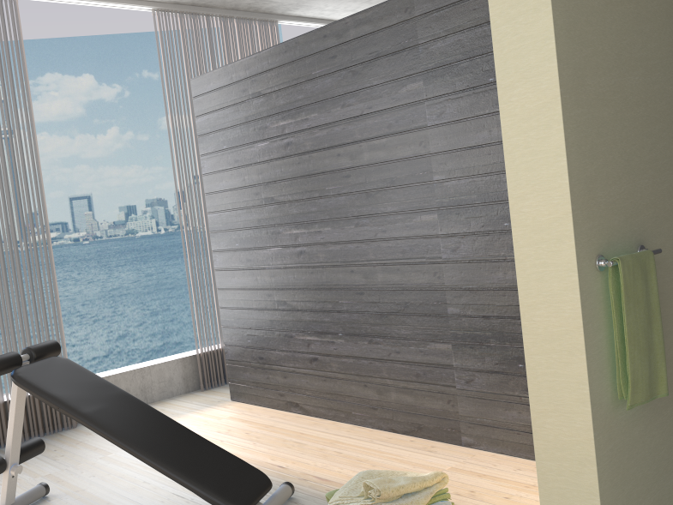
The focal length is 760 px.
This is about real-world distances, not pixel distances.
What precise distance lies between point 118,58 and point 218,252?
99.5 feet

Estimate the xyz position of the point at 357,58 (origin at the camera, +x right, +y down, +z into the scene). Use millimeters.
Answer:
(103, -970, 3811)

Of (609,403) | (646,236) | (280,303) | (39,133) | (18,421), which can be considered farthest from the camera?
(39,133)

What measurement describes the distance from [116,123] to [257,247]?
30.2 m

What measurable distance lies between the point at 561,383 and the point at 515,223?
0.47 m

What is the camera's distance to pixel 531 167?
6.93 ft

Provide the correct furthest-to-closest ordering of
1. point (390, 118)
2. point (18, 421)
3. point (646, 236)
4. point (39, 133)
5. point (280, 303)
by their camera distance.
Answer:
point (39, 133) > point (280, 303) > point (390, 118) > point (18, 421) > point (646, 236)

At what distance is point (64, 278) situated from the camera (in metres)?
32.7

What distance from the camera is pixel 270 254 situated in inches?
180

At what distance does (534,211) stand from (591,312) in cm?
32

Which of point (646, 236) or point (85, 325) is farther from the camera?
point (85, 325)

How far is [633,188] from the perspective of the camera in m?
2.26

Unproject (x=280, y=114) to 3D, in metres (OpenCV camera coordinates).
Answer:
(-0.32, -0.78, 4.32)

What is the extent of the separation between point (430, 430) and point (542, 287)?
5.89 ft

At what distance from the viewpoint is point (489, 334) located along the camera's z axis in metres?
3.40

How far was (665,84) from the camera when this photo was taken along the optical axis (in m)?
2.42

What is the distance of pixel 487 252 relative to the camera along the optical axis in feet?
11.0

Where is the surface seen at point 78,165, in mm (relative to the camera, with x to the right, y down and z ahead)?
(-11048, -3743, 32668)

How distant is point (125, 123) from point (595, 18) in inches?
1290

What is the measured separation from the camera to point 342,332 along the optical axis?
13.6 feet

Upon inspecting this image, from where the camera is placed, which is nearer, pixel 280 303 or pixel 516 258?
pixel 516 258

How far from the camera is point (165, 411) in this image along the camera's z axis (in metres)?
5.00
